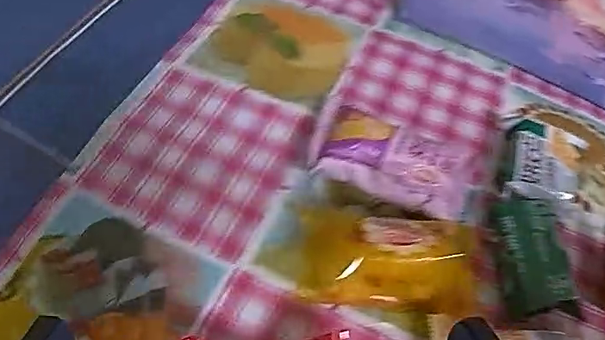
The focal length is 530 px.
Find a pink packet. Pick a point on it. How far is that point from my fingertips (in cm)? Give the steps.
Where the fingertips would meet: at (256, 318), depth ≈ 13.1 cm
Pink packet: at (410, 170), depth ≈ 31.2 cm
Forward = object depth − fingertip depth = 31.2 − 13.1 = 18.1 cm
Right of the fingertips ≈ 9.3 cm
Down from the fingertips ≈ -4.2 cm
Straight-line distance = √(forward² + right² + down²) = √(18.1² + 9.3² + (-4.2)²) = 20.8 cm
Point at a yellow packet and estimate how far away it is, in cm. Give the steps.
Location: (362, 259)
Edge pixels: (383, 307), (391, 218)
Size in pixels = √((391 − 383)² + (307 − 218)²) = 89 px
Actual size ≈ 4.9 cm
Distance from the camera = focal length × actual size / size in pixels = 530 × 4.9 / 89 = 29.2 cm
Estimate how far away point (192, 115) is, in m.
0.380
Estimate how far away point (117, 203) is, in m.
0.336
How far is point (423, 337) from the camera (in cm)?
28.6
